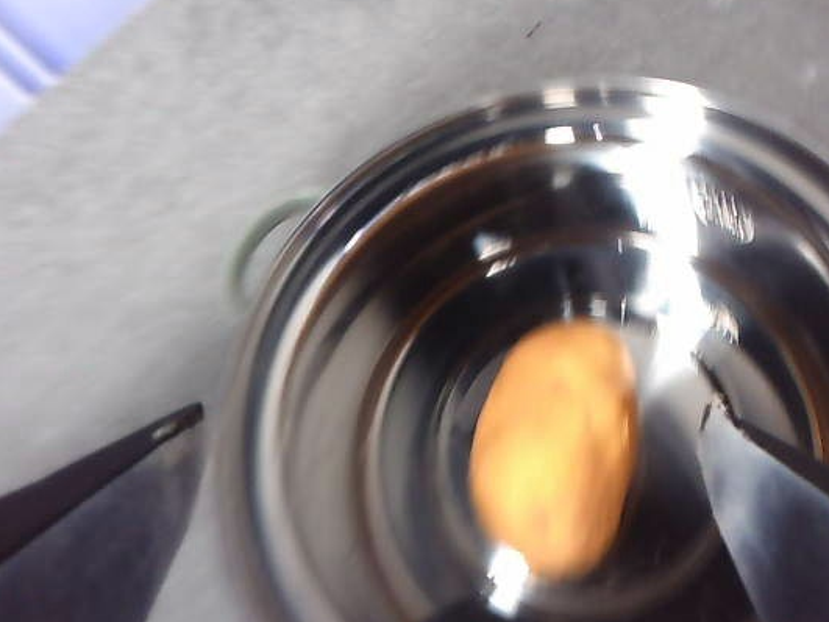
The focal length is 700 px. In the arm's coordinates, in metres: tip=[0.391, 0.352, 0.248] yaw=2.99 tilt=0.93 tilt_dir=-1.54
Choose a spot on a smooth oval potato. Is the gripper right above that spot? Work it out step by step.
Smooth oval potato: pixel (555, 447)
Where the gripper would land: (544, 553)
Gap right in the picture ≈ 0.007 m
Gap up in the picture ≈ 0.032 m
Picture right, in the arm's axes = (cos(yaw), sin(yaw)) = (cos(2.99), sin(2.99)) = (-0.989, 0.151)
Picture up, in the arm's axes = (-sin(yaw), cos(yaw)) = (-0.151, -0.989)
Move = gap right * picture right + gap up * picture up = 0.007 * (-0.989, 0.151) + 0.032 * (-0.151, -0.989) = (-0.012, -0.031) m
Goal = tip + move = (0.391, 0.352) + (-0.012, -0.031) = (0.379, 0.321) m
Length of the move = sqrt((-0.012)^2 + (-0.031)^2) = 0.033 m
Lined up (within 0.02 m)? 0.033 >= 0.02, so no
